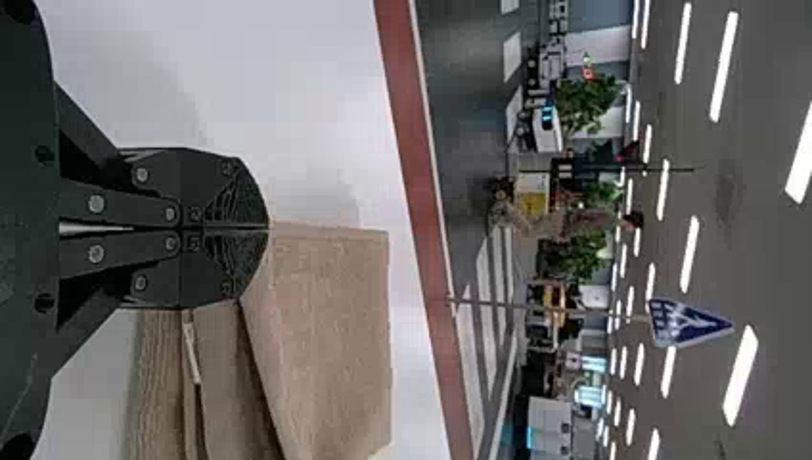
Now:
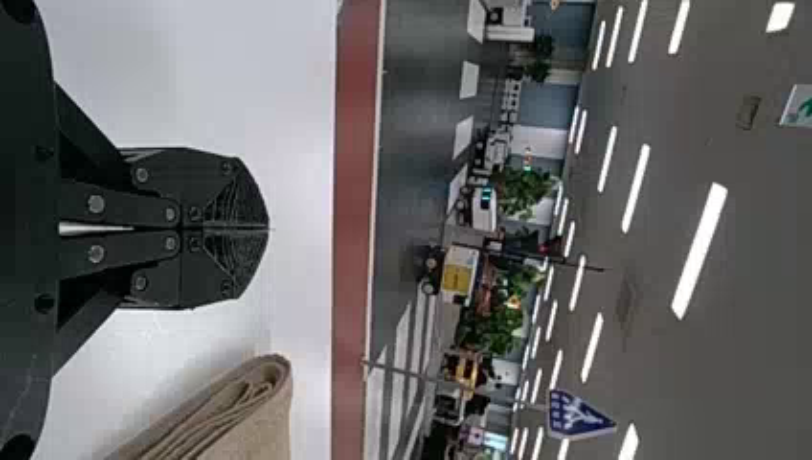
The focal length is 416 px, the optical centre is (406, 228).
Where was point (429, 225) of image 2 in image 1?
[492, 157]
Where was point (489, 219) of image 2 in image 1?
[554, 139]
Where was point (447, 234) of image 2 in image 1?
[512, 163]
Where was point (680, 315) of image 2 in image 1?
[799, 199]
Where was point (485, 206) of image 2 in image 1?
[548, 126]
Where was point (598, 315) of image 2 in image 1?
[693, 218]
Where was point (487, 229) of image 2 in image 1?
[554, 149]
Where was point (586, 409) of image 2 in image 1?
[694, 313]
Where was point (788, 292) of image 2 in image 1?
out of view
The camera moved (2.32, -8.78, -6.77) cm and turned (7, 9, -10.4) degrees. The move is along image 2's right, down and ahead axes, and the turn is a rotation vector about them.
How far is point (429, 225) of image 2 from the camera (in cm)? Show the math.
Match in image 1: (492, 157)
Lens distortion: small
Corrected for the turn = (492, 157) rotated by (-7, -9, 10.4) degrees = (432, 220)
Parallax in y = 220 - 225 = -5 px, too small to triangulate
Estimated depth ≈ 574.6 cm
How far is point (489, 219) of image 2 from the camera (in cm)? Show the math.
Match in image 1: (554, 139)
Lens distortion: small
Corrected for the turn = (554, 139) rotated by (-7, -9, 10.4) degrees = (491, 214)
Parallax in y = 214 - 219 = -5 px, too small to triangulate
Estimated depth ≈ 721.5 cm
